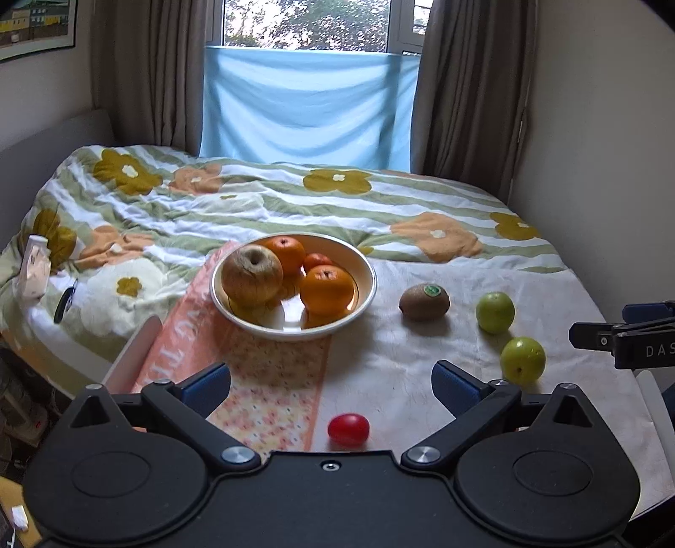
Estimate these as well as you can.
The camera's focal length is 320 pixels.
Rotate this picture by 180°. Which side is the brownish apple on relative to the kiwi, left or right? -> Right.
Seen from the camera, which direction should I sweep my arm to get from the kiwi over to the brownish apple: left or right? -> Left.
